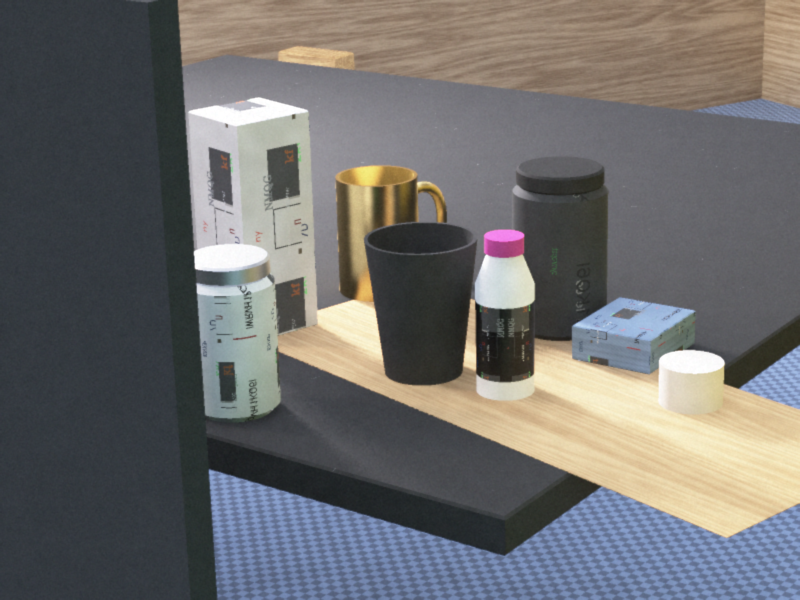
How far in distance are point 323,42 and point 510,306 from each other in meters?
3.683

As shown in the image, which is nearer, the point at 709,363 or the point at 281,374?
the point at 709,363

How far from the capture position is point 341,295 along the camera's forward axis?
1.630 meters

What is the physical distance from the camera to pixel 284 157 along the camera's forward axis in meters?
1.489

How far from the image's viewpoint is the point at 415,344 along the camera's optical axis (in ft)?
4.586

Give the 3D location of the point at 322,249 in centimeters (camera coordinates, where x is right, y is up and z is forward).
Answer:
(-7.6, 5.0, 176.6)

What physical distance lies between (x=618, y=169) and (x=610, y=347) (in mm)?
623

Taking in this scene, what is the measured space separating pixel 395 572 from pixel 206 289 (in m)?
1.522

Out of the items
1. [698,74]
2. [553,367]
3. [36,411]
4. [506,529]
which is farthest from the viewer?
[698,74]

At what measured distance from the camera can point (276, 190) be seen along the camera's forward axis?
149.2 cm

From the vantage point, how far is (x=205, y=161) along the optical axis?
1.500 metres

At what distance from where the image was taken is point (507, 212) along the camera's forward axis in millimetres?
1872

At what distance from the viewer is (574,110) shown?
2.309 meters

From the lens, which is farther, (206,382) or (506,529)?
(206,382)

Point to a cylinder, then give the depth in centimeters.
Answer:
(691, 382), 133.5 centimeters

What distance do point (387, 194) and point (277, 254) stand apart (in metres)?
0.127

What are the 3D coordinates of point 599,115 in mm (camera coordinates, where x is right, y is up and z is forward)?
(253, 234, 2279)

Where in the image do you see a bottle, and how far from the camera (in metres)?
(505, 320), 1.358 metres

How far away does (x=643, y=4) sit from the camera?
17.974ft
